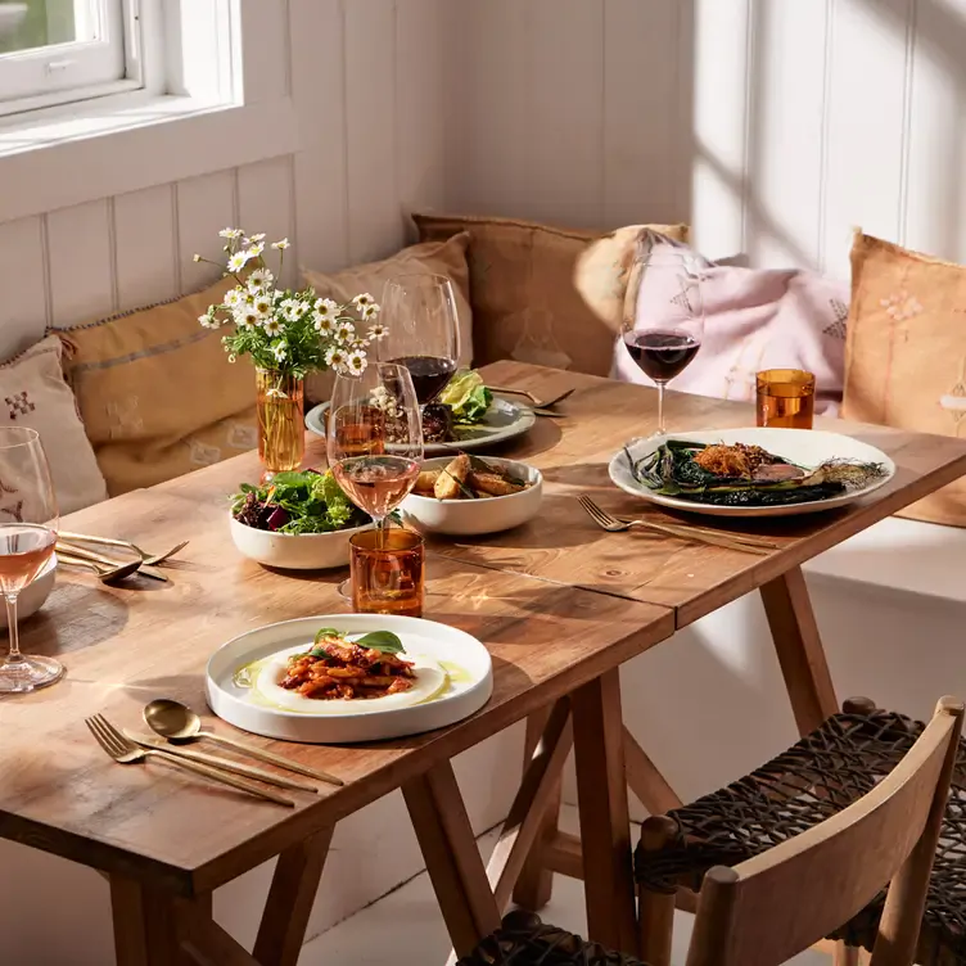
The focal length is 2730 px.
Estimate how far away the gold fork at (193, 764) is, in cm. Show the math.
Opposite edges: (85, 719), (289, 807)
Real size parallel to the image plane ≈ 19.3 cm
Size in the image = √((289 - 85)² + (807 - 719)²) = 222 px
Depth = focal length × real size / size in the image = 2730 × 19.3 / 222 = 237.3 cm
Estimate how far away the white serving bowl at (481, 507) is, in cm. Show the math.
Opposite edges: (404, 500), (542, 500)
Real size parallel to the image plane ≈ 16.3 cm
Size in the image = 542 - 404 = 138 px
Depth = focal length × real size / size in the image = 2730 × 16.3 / 138 = 322.5 cm
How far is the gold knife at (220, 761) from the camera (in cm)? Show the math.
Opposite edges: (125, 735), (318, 791)
Real size parallel to the image plane ≈ 17.2 cm
Size in the image = √((318 - 125)² + (791 - 735)²) = 201 px
Depth = focal length × real size / size in the image = 2730 × 17.2 / 201 = 233.6 cm
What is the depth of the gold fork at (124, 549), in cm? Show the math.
Opposite edges: (57, 543), (178, 553)
Real size parallel to the image plane ≈ 14.3 cm
Size in the image = √((178 - 57)² + (553 - 543)²) = 121 px
Depth = focal length × real size / size in the image = 2730 × 14.3 / 121 = 322.6 cm
